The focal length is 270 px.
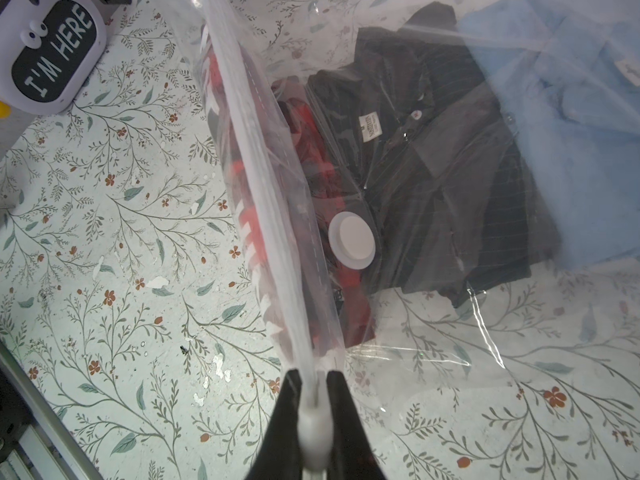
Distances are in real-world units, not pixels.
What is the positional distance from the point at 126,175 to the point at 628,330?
593 mm

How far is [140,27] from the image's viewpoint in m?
0.46

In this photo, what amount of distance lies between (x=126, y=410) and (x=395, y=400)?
299 millimetres

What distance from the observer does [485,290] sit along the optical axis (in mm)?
264

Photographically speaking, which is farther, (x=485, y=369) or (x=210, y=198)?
(x=210, y=198)

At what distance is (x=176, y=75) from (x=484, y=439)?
578mm

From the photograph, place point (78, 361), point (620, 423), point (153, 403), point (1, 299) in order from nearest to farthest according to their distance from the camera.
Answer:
point (620, 423) → point (153, 403) → point (78, 361) → point (1, 299)

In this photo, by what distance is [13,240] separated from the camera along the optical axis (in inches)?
15.75

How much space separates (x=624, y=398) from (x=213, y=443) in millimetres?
374

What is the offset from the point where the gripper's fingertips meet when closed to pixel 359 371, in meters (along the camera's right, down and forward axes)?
(0.040, 0.073, 0.175)

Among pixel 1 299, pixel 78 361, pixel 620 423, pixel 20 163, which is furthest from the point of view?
pixel 20 163

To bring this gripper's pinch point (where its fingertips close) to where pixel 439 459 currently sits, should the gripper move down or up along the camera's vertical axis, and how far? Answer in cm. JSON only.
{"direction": "down", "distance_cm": 13.2}

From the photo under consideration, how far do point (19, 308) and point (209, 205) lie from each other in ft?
1.01

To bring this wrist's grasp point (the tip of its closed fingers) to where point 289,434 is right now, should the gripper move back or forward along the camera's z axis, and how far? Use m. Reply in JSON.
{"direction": "back", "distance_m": 0.027}

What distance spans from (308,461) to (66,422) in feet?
1.36

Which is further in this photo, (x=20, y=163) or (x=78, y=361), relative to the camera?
(x=20, y=163)

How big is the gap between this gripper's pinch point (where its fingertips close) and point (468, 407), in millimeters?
223

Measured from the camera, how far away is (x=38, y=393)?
332 millimetres

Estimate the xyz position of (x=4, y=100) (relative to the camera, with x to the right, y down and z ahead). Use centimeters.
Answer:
(-46.8, -19.2, 38.5)

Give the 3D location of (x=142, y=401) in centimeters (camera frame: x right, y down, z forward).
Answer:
(-20.2, 17.1, 30.4)

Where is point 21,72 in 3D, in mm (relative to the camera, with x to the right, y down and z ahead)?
(-434, -227, 377)

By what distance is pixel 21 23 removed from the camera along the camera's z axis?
35.8 centimetres

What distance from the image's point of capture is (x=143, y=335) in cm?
32.3

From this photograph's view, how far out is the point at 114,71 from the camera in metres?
0.45

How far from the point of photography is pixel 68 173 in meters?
0.41

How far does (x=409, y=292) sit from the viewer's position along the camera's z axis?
0.28 metres

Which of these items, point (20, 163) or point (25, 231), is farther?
point (20, 163)
